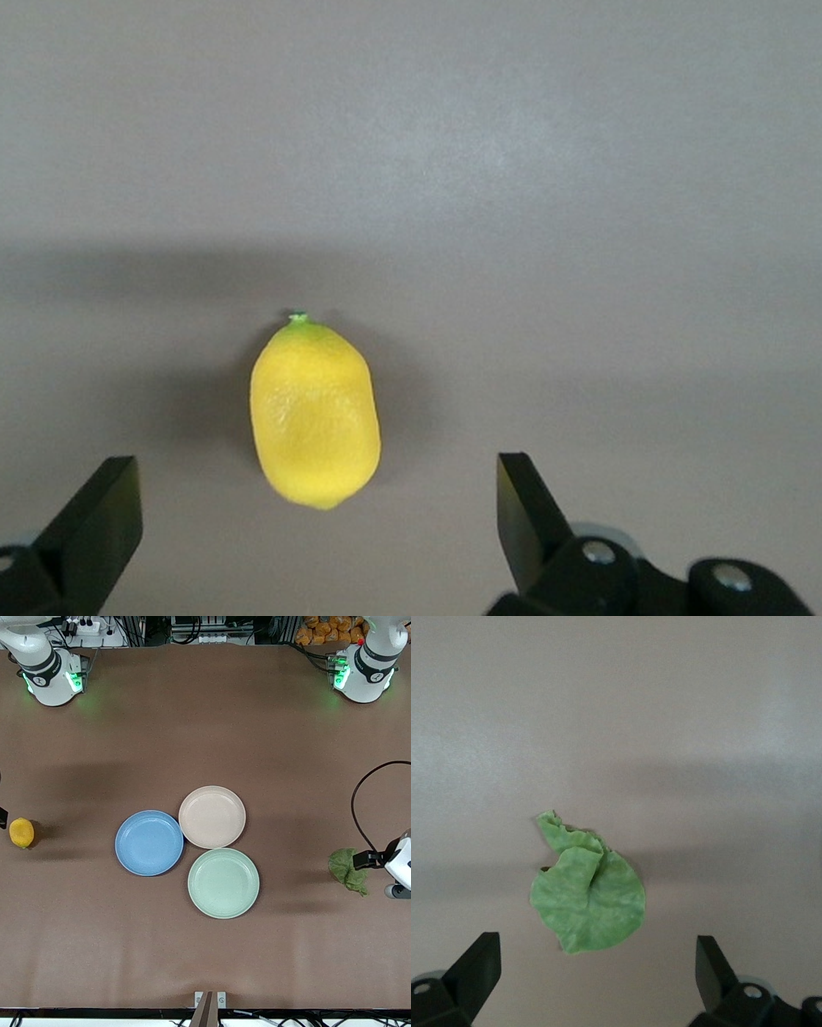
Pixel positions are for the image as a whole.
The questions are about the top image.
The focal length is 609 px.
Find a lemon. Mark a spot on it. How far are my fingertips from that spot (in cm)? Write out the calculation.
Where the fingertips would meet: pixel (320, 463), depth ≈ 16.4 cm
Lemon: pixel (315, 412), depth ≈ 25.4 cm
Ahead = object depth - fingertip depth = 25.4 - 16.4 = 9.0 cm
Right of the fingertips ≈ -0.8 cm
Down from the fingertips ≈ 1.2 cm
Straight-line distance = sqrt(ahead^2 + right^2 + down^2) = sqrt(9.0^2 + (-0.8)^2 + 1.2^2) = 9.1 cm
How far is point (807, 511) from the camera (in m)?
0.324
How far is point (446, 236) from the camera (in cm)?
31.1
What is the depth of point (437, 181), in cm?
30.9
